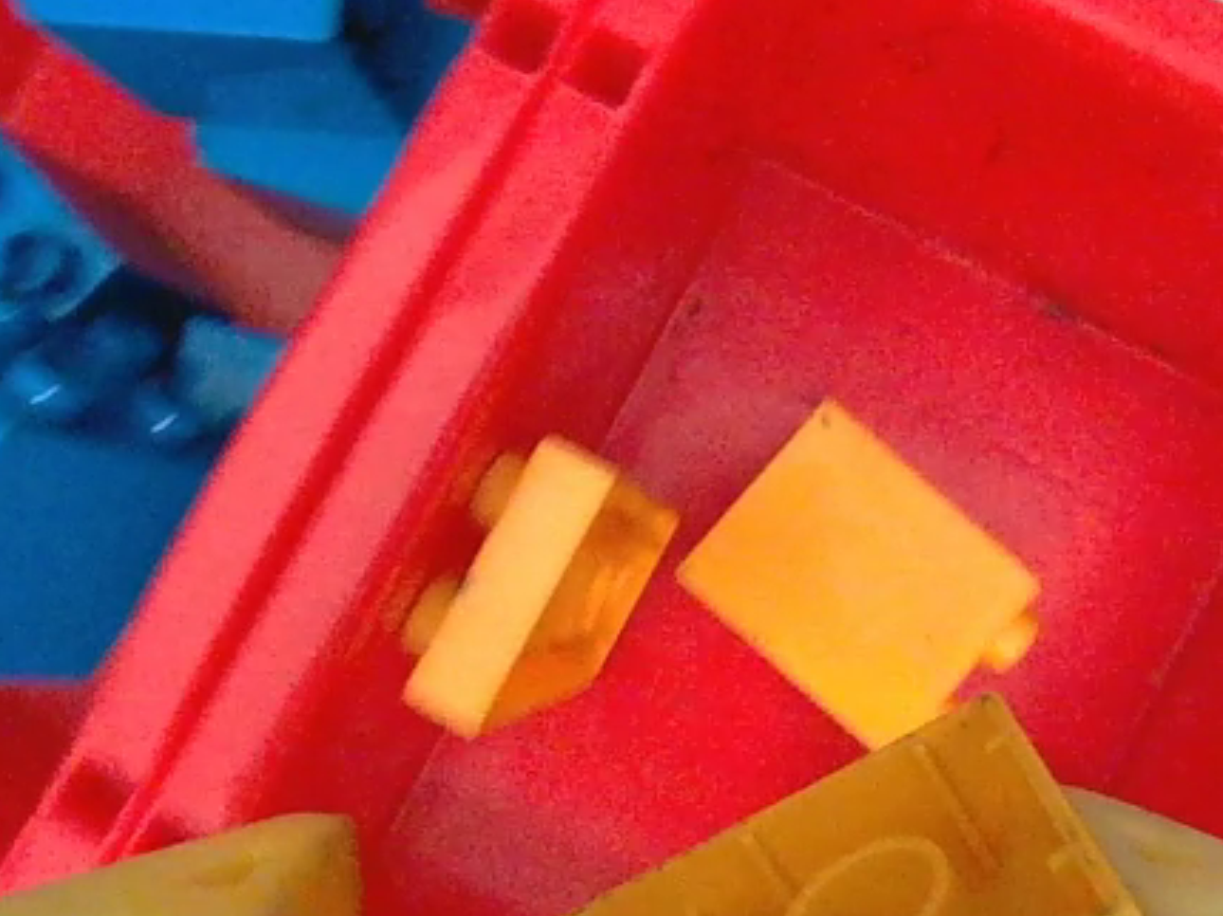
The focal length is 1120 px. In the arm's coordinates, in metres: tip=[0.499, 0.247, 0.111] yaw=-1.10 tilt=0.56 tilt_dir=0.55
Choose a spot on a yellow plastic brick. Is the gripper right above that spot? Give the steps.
Yellow plastic brick: at (948, 877)
Where the gripper would land: (673, 863)
Offset right in the image ≈ 0.019 m
Offset up in the image ≈ 0.005 m
Image right, in the arm's axes = (cos(yaw), sin(yaw)) = (cos(-1.10), sin(-1.10)) = (0.454, -0.891)
Image up, in the arm's axes = (-sin(yaw), cos(yaw)) = (0.891, 0.454)
Move = offset right × image right + offset up × image up = 0.019 × (0.454, -0.891) + 0.005 × (0.891, 0.454) = (0.013, -0.015) m
Goal = tip + move = (0.499, 0.247) + (0.013, -0.015) = (0.512, 0.232) m
Length of the move = √(0.013² + (-0.015)²) = 0.01985 m
Lined up (within 0.02 m)? 0.01985 < 0.02, so yes
